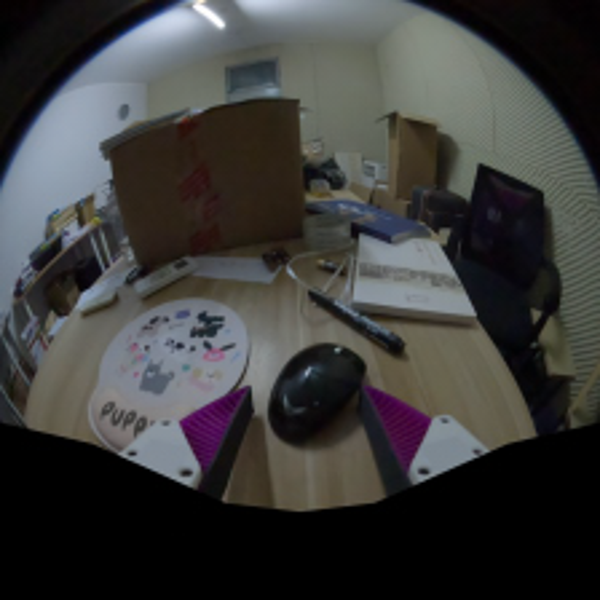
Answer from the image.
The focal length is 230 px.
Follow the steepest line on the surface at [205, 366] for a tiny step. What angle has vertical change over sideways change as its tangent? 1°
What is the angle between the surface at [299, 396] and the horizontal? 18°
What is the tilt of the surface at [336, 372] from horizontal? 17°
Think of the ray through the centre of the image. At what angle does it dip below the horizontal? 37°
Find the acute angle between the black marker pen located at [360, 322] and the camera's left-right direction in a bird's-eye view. 50°
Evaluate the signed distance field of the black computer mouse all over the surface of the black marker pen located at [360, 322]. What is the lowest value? 47 millimetres
